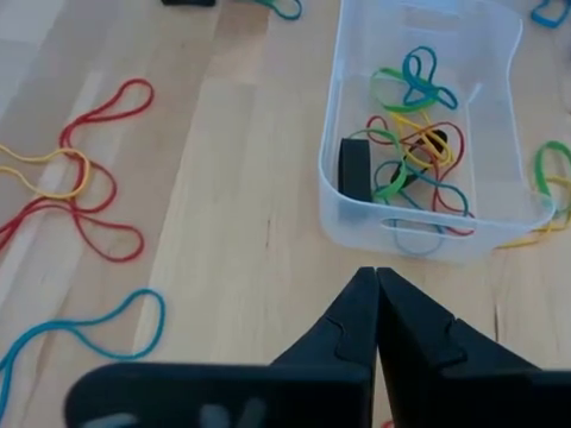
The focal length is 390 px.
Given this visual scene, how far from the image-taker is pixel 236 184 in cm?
29.8

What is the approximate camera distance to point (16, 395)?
0.233m

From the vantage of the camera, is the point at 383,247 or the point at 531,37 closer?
the point at 383,247

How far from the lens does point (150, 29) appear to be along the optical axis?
37.3 centimetres

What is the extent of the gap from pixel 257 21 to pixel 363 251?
254mm

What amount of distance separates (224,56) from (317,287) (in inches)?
9.06

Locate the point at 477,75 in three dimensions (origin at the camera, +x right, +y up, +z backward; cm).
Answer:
(18.4, 13.3, -35.0)

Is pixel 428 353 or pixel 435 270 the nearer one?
pixel 428 353

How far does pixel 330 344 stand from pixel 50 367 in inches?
9.41

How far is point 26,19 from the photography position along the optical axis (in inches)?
14.67

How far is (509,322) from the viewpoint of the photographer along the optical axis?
0.822 ft

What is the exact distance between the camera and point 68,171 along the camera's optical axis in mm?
301

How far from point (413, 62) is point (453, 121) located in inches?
2.86

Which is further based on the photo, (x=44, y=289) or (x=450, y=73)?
(x=450, y=73)

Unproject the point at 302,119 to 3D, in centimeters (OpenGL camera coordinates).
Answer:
(1.6, 8.0, -32.9)

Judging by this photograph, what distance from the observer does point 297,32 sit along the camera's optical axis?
378 mm

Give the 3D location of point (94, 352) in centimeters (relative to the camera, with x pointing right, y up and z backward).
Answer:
(-11.4, -8.4, -24.3)

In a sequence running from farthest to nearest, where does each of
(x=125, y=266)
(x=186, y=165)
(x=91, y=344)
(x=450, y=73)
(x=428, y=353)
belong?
(x=450, y=73)
(x=186, y=165)
(x=125, y=266)
(x=91, y=344)
(x=428, y=353)

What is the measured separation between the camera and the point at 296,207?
11.41 inches

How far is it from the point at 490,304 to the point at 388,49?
0.249 meters

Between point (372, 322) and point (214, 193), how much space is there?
238 mm

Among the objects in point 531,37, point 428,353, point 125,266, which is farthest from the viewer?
point 531,37

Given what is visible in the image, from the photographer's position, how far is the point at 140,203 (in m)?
0.290
